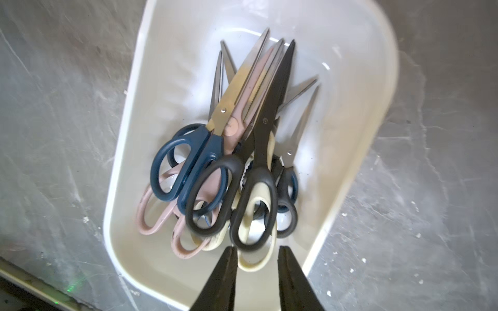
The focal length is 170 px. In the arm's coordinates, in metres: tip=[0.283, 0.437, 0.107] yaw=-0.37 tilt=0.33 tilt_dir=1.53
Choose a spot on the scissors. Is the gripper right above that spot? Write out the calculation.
Scissors: pixel (260, 184)
Where the gripper would land: (261, 201)
Error right in the image ≈ 0.000 m
Error up in the image ≈ 0.022 m
Image right, in the arm's axes = (cos(yaw), sin(yaw)) = (cos(-0.37), sin(-0.37)) = (0.932, -0.362)
Image up, in the arm's axes = (-sin(yaw), cos(yaw)) = (0.362, 0.932)
Move = error right · image right + error up · image up = 0.000 · (0.932, -0.362) + 0.022 · (0.362, 0.932) = (0.008, 0.021) m
Goal = tip + move = (0.283, 0.437) + (0.008, 0.021) = (0.291, 0.458) m
Length of the move = √(0.008² + 0.021²) = 0.022 m
Lined up (within 0.02 m)? 0.022 ≥ 0.02, so no
